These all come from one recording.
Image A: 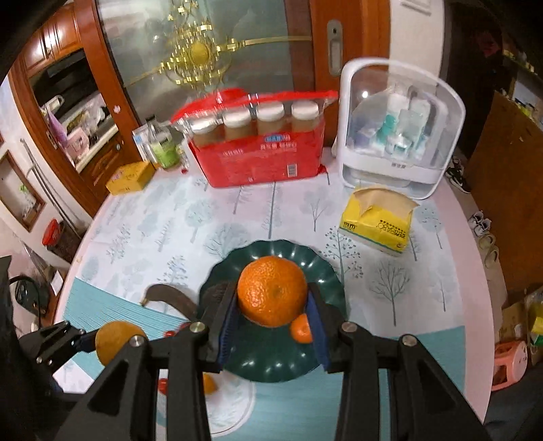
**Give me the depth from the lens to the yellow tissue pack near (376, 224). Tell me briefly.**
Approximately 33.3 centimeters.

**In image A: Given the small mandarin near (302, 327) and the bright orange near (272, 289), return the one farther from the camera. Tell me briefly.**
The small mandarin.

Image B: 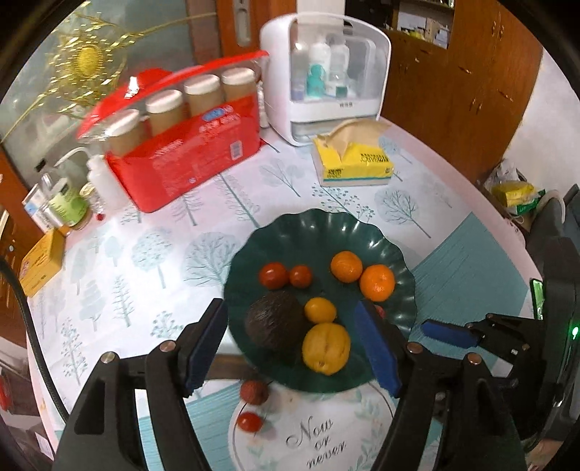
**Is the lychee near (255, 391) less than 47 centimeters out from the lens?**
yes

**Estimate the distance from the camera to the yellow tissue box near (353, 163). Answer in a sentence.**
The yellow tissue box near (353, 163) sits about 34.5 centimeters away.

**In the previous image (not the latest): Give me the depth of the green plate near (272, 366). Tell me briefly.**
Close to 26.5 centimeters.

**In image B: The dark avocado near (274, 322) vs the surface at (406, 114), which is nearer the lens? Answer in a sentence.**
The dark avocado near (274, 322) is in front.

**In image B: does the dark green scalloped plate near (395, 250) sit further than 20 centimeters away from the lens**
yes

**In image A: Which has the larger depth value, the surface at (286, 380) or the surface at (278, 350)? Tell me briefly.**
The surface at (278, 350), I'd say.

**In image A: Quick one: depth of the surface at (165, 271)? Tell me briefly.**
39.0 centimeters or so.

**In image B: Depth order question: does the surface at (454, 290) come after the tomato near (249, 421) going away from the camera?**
yes

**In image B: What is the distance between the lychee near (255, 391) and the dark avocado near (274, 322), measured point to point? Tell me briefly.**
About 8.1 centimeters, straight-line.

